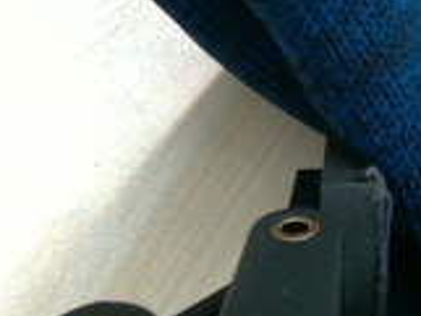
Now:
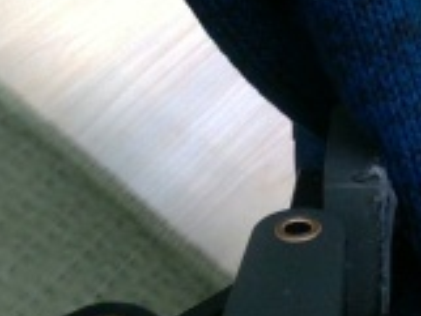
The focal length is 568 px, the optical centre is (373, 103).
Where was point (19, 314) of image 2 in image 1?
out of view
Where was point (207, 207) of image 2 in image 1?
out of view
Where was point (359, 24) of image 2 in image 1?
moved
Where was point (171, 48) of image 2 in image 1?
out of view
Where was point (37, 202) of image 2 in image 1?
out of view
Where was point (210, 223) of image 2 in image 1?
out of view
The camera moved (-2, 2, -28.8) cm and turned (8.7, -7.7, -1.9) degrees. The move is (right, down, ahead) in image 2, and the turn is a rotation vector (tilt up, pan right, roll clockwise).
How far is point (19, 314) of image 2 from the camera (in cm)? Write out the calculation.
In image 1: out of view, so can't triangulate
Estimated depth ~ 32.7 cm
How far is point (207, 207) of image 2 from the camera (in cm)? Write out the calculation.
In image 1: out of view, so can't triangulate
Estimated depth ~ 37.6 cm
